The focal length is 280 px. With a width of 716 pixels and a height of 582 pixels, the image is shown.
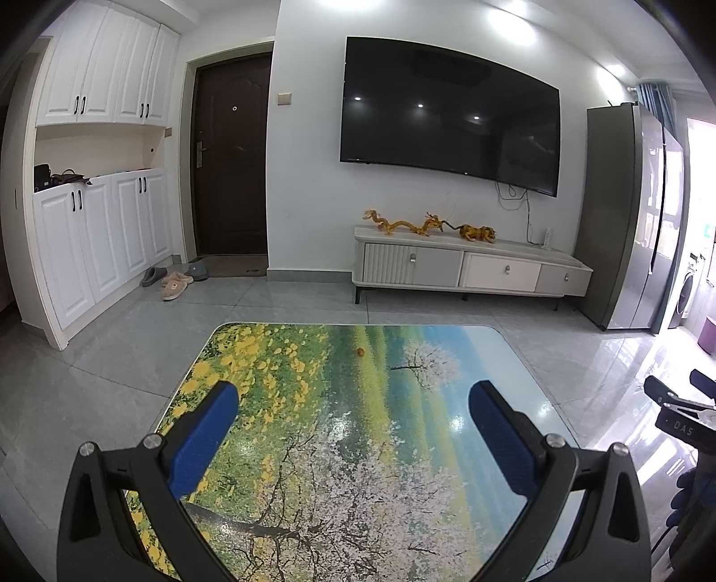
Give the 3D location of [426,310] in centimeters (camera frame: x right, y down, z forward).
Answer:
(43.3, 4.8, 160.3)

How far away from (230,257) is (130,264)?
970 millimetres

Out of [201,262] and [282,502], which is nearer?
[282,502]

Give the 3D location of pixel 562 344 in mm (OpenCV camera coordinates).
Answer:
(1246, 255, 1287)

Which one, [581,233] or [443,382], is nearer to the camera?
[443,382]

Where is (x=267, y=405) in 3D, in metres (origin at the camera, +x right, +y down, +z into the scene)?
(-0.115, 0.138, 0.338)

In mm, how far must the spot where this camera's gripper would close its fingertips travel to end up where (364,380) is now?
275

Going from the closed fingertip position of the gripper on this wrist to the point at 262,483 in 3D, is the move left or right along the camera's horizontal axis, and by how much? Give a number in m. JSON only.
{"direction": "left", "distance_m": 0.096}

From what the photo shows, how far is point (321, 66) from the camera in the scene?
1.25 m

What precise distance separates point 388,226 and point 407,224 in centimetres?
12.7

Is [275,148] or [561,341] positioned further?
[275,148]

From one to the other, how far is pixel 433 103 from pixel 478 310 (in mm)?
1337

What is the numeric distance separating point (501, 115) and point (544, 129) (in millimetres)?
377

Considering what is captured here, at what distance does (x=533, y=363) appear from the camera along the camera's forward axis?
3.738ft

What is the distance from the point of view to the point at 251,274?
1.99m

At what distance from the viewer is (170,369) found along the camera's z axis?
0.98 metres

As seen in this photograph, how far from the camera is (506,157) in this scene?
142.0 cm

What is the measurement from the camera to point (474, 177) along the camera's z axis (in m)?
1.55

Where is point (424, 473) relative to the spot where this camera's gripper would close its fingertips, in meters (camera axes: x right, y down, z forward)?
(0.077, 0.154, 0.123)

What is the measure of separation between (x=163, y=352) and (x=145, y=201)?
1.44 meters

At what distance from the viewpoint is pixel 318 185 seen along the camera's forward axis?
1.60 meters

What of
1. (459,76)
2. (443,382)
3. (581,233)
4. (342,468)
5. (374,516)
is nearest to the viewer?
(374,516)

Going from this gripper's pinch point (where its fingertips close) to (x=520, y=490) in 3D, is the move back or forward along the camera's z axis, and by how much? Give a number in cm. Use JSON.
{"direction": "back", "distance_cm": 7.3}

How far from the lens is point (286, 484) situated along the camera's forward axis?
23.6 centimetres

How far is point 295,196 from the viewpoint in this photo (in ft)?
5.37

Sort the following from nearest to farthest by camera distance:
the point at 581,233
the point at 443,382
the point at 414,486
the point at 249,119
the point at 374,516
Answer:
the point at 374,516, the point at 414,486, the point at 443,382, the point at 581,233, the point at 249,119

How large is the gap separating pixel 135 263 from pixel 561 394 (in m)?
2.85
